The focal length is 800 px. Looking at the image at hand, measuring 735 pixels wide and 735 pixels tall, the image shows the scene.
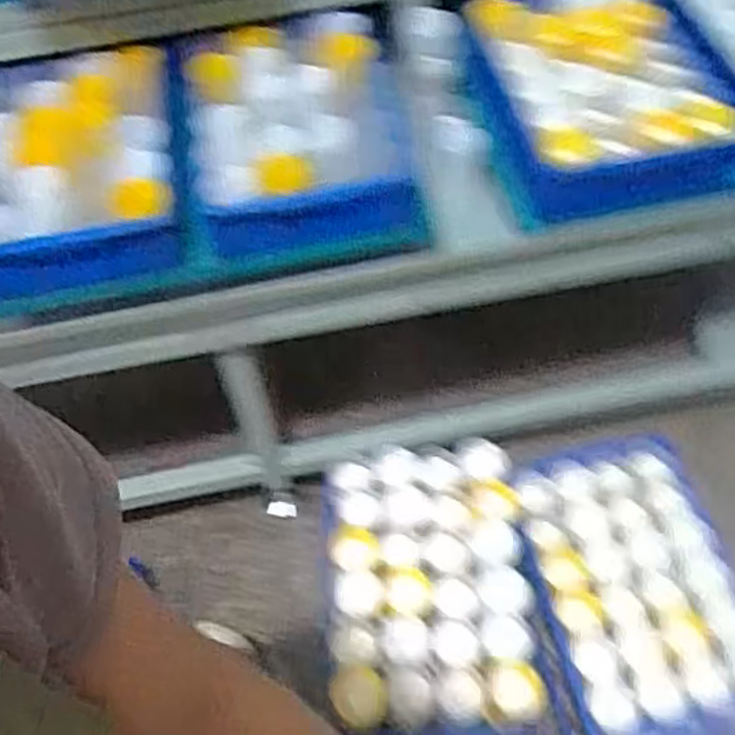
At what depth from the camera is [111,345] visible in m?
1.030

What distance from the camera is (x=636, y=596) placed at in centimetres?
110.6

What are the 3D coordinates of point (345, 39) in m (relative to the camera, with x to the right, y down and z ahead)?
(-0.029, -0.431, 1.061)

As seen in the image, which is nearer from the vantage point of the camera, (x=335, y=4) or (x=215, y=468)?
(x=335, y=4)

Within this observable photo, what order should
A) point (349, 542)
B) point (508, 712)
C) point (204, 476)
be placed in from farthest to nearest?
point (204, 476)
point (349, 542)
point (508, 712)

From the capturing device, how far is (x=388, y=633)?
1024 mm

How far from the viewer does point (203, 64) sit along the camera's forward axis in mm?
1070

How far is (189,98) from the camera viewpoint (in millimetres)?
1086

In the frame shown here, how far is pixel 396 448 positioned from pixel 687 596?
0.450m

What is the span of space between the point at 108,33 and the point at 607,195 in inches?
26.50

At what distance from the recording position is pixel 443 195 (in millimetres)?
1124

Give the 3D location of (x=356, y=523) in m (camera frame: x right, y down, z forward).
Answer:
(-0.015, 0.218, 1.119)

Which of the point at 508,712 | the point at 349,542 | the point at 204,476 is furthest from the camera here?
the point at 204,476

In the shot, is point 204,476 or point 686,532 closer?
point 686,532

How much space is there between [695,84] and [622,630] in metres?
0.722

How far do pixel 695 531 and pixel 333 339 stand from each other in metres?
0.833

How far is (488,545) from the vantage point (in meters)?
1.074

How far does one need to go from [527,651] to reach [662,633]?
212 millimetres

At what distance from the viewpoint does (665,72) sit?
3.503ft

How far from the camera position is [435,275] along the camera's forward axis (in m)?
1.059

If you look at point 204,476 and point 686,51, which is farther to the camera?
point 204,476

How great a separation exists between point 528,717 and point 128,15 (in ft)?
3.264

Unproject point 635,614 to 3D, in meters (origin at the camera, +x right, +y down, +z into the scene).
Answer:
(0.368, 0.339, 1.092)
